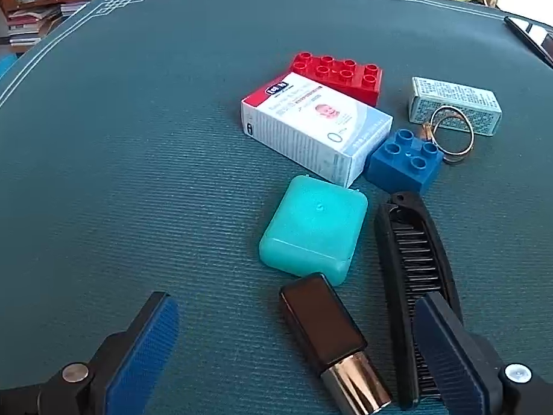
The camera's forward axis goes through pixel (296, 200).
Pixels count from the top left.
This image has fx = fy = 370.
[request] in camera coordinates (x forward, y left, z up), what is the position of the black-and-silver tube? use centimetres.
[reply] (12.2, -1.5, -5.2)
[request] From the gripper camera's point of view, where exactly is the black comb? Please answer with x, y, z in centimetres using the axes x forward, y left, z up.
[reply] (14.8, -5.0, -3.1)
